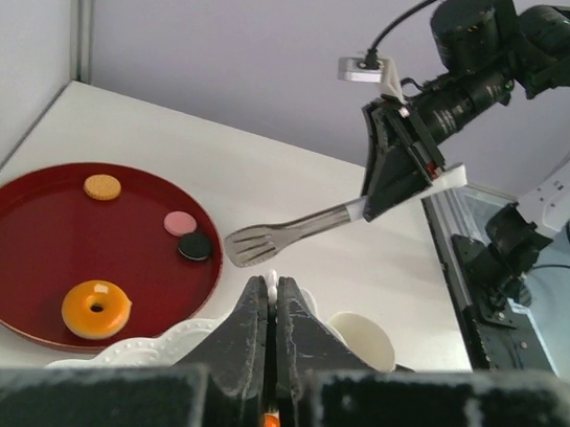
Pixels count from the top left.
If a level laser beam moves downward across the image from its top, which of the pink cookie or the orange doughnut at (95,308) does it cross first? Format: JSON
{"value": "the pink cookie"}

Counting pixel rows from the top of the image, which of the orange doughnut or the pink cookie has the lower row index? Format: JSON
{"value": "the pink cookie"}

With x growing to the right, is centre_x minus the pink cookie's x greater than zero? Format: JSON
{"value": "yes"}

